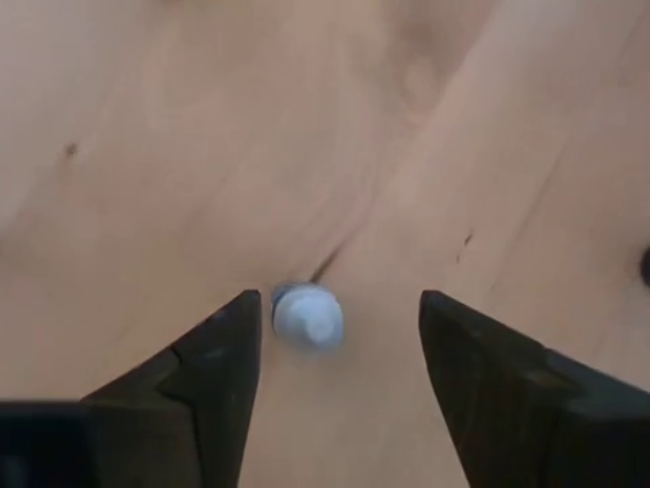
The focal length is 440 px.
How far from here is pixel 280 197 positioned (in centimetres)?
14.1

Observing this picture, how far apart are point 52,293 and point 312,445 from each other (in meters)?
0.093

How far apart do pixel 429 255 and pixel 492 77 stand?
0.225 feet

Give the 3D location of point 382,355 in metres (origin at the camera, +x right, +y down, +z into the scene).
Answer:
(0.018, 0.037, 0.144)

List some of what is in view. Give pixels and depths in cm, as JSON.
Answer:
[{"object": "tiny pale-capped bottle", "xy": [306, 315], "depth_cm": 11.8}]

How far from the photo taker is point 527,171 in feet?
0.528

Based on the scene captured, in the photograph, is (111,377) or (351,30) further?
(351,30)

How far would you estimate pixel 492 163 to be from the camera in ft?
0.516

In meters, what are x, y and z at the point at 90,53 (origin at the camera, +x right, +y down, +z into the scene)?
(-0.075, -0.061, 0.133)

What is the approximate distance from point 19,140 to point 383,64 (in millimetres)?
121

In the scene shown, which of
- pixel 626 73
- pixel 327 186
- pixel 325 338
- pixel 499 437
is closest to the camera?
pixel 499 437

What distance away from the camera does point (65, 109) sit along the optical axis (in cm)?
13.1

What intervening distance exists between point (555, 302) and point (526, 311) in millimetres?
12

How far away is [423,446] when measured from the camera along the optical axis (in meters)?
0.146

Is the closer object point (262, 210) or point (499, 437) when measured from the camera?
point (499, 437)

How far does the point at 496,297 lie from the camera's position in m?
0.155

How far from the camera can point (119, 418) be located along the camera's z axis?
0.041 meters

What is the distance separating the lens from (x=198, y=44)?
5.49 inches
